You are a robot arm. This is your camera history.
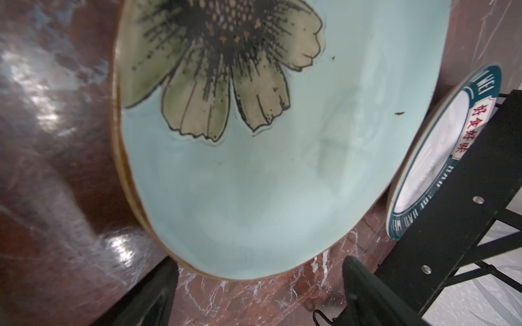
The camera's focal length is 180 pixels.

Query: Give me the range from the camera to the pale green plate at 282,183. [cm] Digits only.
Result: 12.1
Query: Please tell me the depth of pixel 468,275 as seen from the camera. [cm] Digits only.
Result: 35.5
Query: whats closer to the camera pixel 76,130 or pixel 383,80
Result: pixel 76,130
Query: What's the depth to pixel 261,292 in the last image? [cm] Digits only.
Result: 17.2
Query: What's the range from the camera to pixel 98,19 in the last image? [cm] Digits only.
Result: 6.1
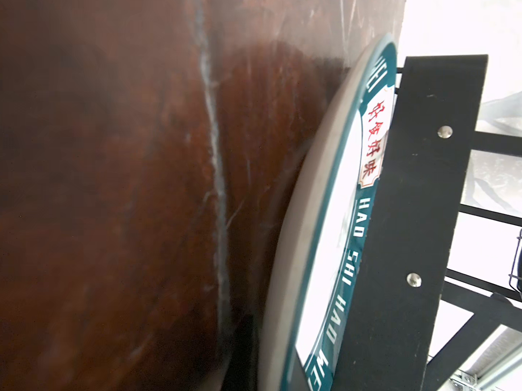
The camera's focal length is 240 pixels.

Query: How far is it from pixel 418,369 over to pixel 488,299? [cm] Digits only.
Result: 5.8
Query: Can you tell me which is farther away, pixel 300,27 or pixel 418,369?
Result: pixel 418,369
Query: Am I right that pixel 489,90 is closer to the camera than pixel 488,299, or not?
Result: no
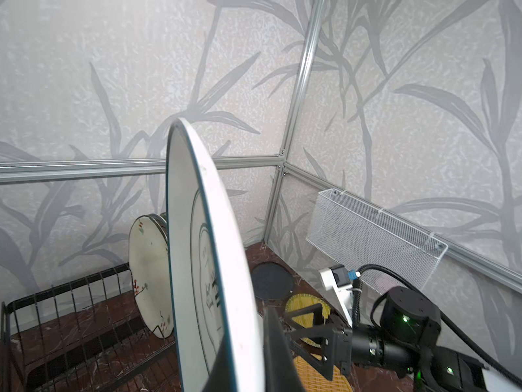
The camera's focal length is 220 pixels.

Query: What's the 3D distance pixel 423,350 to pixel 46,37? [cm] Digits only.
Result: 81.0
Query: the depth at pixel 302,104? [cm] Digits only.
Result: 86.4
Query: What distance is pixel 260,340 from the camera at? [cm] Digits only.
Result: 6.3
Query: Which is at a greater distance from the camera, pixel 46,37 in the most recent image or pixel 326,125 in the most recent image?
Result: pixel 326,125 in the most recent image
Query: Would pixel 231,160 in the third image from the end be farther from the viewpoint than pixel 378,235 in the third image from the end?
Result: no
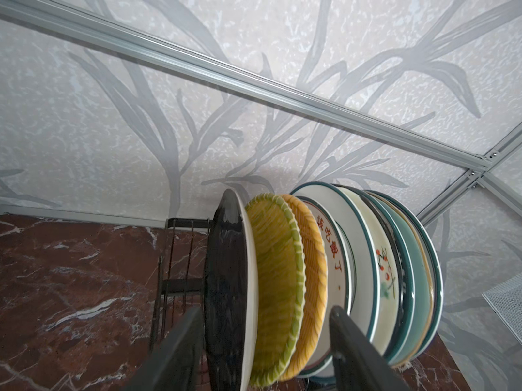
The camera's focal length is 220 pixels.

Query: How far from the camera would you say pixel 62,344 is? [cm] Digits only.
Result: 36.8
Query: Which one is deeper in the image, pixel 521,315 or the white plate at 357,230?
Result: pixel 521,315
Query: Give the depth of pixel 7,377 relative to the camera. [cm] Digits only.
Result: 32.8
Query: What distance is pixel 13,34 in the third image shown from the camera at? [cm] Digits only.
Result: 37.5
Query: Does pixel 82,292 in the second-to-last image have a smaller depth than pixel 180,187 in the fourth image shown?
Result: no
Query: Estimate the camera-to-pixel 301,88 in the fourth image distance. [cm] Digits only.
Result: 42.8
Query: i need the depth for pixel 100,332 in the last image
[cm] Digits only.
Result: 39.3
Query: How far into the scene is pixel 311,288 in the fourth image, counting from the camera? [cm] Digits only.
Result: 18.3
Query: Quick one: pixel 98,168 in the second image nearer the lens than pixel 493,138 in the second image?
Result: yes
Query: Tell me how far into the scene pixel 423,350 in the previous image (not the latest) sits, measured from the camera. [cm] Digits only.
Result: 32.8
